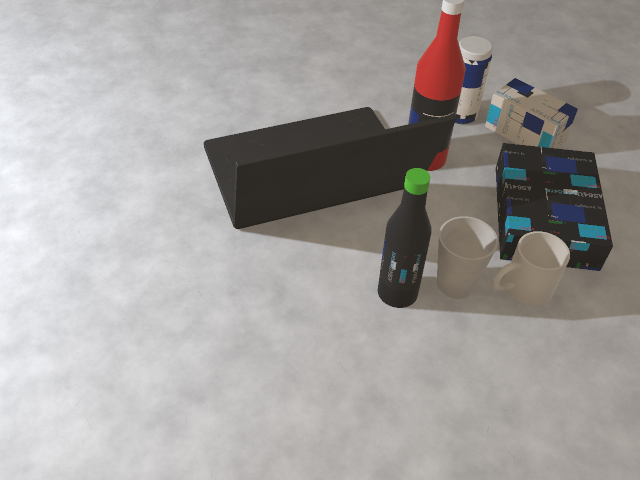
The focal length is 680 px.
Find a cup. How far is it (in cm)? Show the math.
Pixel: (467, 244)
Edges: (441, 291), (477, 219)
Size in pixels = sqrt((477 - 441)**2 + (291 - 219)**2) = 80 px
Physical size ~ 11.8 cm
Distance from the camera = focal length * physical size / size in pixels = 680 * 11.8 / 80 = 100.3 cm
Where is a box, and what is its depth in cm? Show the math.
Pixel: (552, 202)
Edges: (497, 201), (605, 212)
Size in pixels = sqrt((605 - 497)**2 + (212 - 201)**2) = 109 px
Physical size ~ 16.1 cm
Distance from the camera = focal length * physical size / size in pixels = 680 * 16.1 / 109 = 100.4 cm
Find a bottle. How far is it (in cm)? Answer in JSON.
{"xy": [440, 76], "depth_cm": 103.4}
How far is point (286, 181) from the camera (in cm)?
97.2
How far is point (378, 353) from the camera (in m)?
0.927
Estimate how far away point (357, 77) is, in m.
1.357
